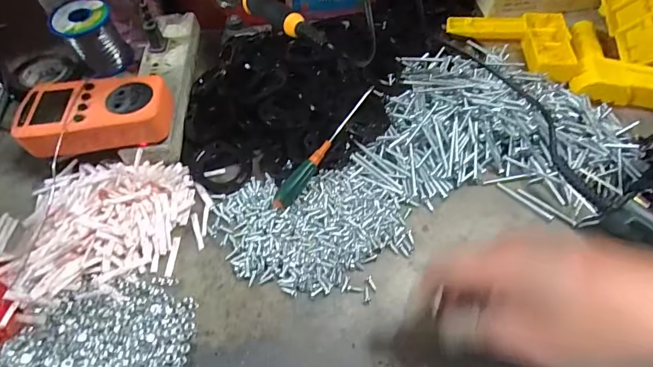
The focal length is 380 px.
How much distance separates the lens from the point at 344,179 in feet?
1.191

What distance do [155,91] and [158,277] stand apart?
164 mm

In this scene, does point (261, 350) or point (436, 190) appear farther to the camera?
point (436, 190)

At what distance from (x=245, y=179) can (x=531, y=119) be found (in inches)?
11.25

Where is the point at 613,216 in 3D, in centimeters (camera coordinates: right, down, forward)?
(24.1, 2.8, 32.1)

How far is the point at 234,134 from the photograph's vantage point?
392mm

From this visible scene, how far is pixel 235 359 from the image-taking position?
0.285m

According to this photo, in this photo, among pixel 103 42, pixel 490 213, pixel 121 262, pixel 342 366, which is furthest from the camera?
pixel 103 42

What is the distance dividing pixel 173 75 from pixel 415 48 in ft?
0.933

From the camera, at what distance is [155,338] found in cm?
28.8

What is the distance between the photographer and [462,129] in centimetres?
37.7

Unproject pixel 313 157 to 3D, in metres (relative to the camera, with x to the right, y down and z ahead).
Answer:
(-0.012, -0.024, 0.352)

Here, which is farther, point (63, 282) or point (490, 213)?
point (490, 213)

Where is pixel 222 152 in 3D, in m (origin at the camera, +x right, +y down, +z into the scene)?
(-0.104, -0.031, 0.383)

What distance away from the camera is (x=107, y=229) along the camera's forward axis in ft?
1.050

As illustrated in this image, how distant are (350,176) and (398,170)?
0.165ft

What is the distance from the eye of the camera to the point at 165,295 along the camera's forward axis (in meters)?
0.309

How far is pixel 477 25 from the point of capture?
0.503m

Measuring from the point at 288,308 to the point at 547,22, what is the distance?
49.2cm

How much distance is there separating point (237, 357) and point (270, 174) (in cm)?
16.5

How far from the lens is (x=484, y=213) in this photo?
1.173 ft

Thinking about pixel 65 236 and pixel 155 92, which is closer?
pixel 65 236

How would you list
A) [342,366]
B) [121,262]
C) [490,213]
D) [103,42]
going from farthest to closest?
[103,42]
[490,213]
[121,262]
[342,366]
